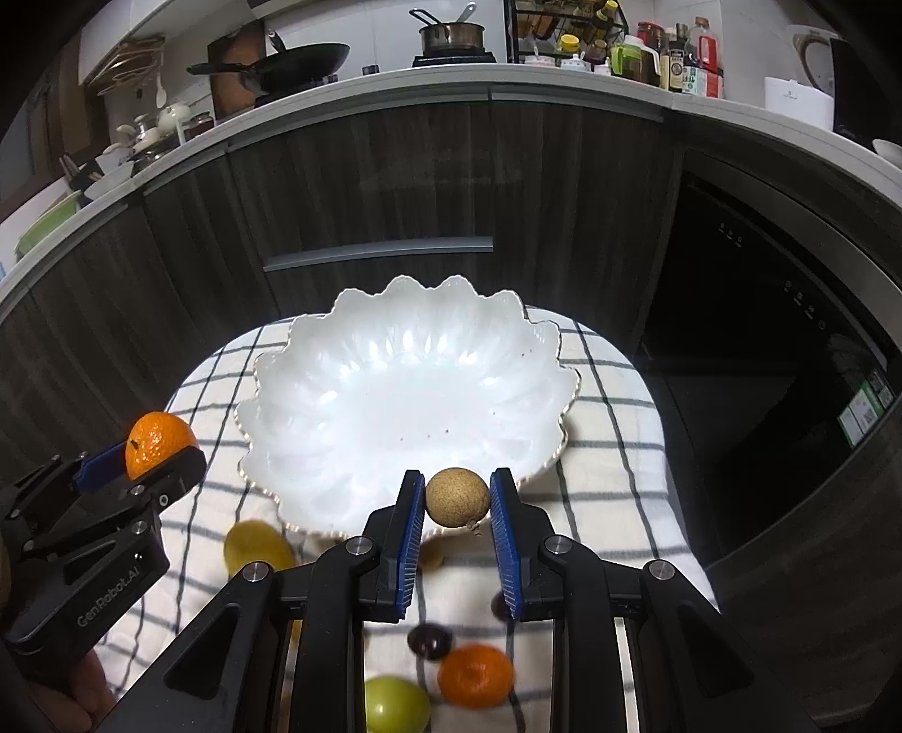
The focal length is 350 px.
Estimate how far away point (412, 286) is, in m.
0.369
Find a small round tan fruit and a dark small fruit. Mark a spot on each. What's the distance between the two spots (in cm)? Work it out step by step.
Small round tan fruit: at (455, 492), depth ≈ 11.2 cm
Dark small fruit: at (430, 640), depth ≈ 17.5 cm
Gap across the image ≈ 12.4 cm
Depth gap = 17.5 - 11.2 = 6.3 cm
Straight-line distance = √(gap across the image² + depth gap²) = √(12.4² + 6.3²) = 13.9 cm
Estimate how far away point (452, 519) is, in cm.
11.1
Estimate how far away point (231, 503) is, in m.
0.267
